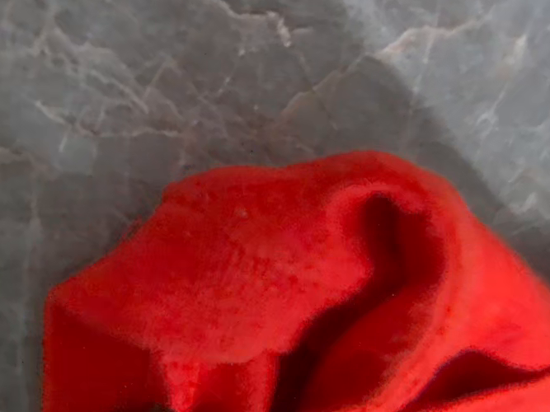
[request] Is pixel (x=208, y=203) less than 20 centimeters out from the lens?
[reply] yes
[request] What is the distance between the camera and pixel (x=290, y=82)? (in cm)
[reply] about 9.4 centimeters
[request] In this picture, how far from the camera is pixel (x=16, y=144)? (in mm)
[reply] about 70 millimeters
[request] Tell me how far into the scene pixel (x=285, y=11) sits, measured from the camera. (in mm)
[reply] about 90 millimeters
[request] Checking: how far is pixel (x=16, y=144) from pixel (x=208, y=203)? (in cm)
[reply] about 2.9 centimeters
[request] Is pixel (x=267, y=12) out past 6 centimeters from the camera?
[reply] yes
